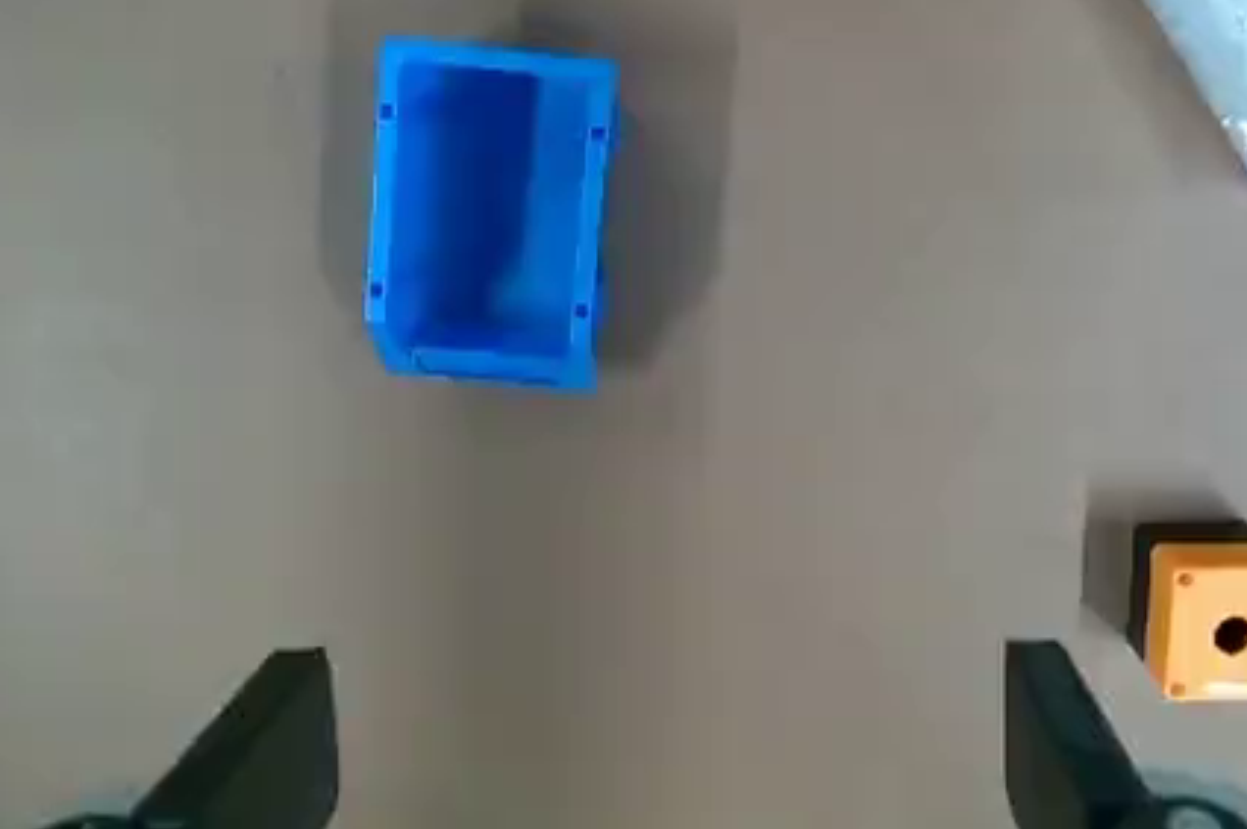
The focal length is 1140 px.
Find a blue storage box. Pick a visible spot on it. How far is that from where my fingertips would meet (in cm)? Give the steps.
Where the fingertips would meet: at (679, 651), depth ≈ 15.6 cm
Blue storage box: at (492, 151), depth ≈ 62.5 cm
Ahead = object depth − fingertip depth = 62.5 − 15.6 = 46.9 cm
Right of the fingertips ≈ -12.8 cm
Down from the fingertips ≈ -11.0 cm
Distance = √(ahead² + right² + down²) = √(46.9² + (-12.8)² + (-11.0)²) = 49.8 cm
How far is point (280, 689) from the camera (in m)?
0.13
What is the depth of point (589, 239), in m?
0.56
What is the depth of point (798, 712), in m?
0.68
